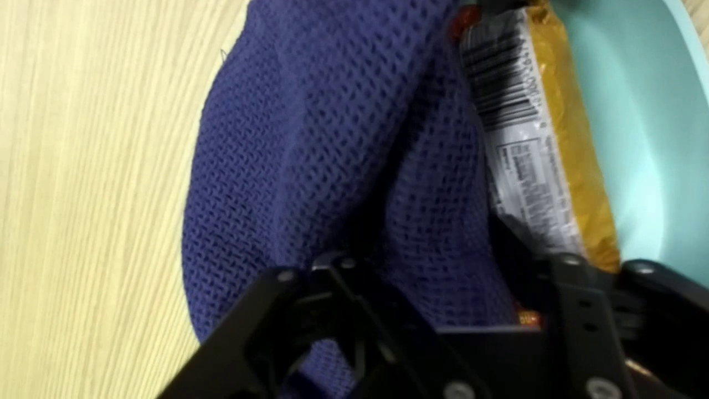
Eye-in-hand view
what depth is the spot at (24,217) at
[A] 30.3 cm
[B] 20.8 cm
A
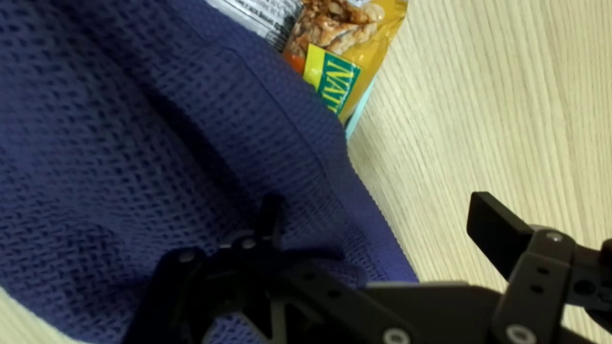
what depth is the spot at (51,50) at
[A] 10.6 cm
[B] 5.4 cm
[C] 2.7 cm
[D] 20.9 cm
A
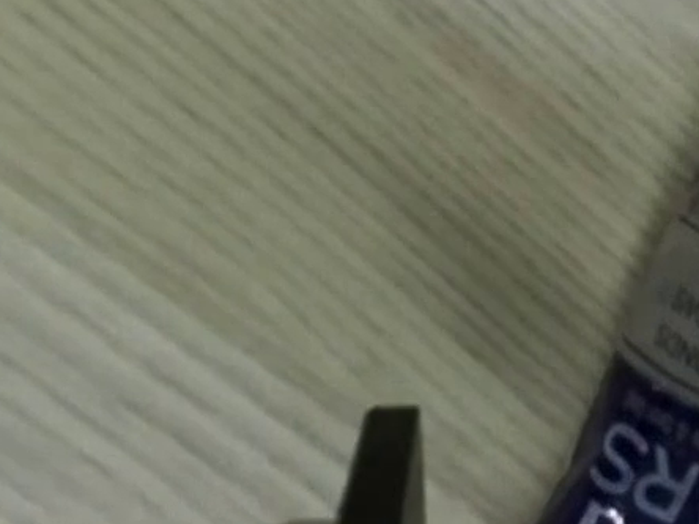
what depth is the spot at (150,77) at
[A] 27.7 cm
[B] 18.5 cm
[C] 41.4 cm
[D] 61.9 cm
B
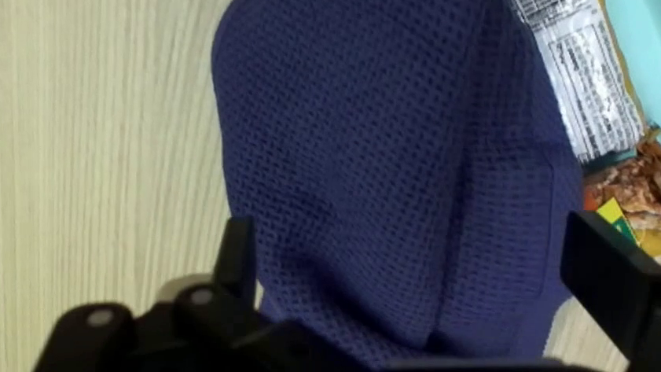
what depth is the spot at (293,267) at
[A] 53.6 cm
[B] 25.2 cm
B
